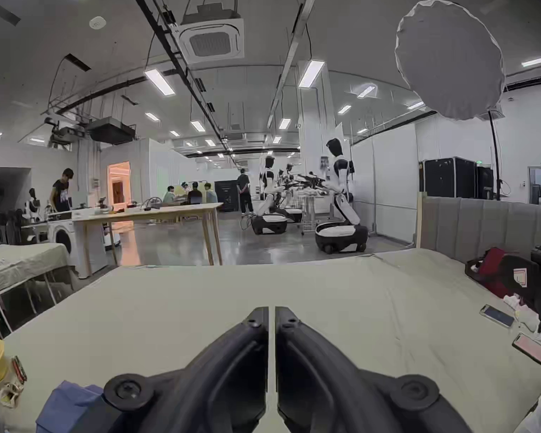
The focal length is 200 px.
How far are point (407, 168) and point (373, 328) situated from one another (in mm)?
2778

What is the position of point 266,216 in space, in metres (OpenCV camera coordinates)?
(-0.080, -0.004, 3.938)

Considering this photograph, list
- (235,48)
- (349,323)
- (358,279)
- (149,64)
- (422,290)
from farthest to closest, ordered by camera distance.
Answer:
(149,64) → (235,48) → (358,279) → (422,290) → (349,323)

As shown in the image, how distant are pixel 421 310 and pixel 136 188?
7.670 meters

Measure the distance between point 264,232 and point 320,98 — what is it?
185.79 inches

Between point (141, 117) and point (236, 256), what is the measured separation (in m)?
7.997

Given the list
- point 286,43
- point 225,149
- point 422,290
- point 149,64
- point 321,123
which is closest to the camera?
point 422,290

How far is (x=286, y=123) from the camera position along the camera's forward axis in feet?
22.732

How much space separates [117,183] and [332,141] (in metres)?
7.490

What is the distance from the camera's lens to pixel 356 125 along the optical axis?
852.8 cm

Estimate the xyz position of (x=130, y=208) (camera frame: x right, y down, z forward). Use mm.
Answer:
(-1568, -93, 1904)

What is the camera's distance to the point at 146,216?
5.629 ft

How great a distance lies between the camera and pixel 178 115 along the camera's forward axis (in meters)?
7.227

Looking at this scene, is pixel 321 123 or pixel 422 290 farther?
pixel 321 123

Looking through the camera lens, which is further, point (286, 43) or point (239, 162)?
point (239, 162)

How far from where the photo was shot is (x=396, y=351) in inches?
14.22

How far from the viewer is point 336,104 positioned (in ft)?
23.913

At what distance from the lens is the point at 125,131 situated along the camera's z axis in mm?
5234

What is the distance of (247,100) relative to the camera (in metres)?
7.486

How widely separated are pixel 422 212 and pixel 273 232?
304.2 cm

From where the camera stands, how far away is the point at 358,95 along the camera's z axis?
665.3 centimetres

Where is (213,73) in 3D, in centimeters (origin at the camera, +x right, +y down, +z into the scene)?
(-191.0, -483.2, 553.7)
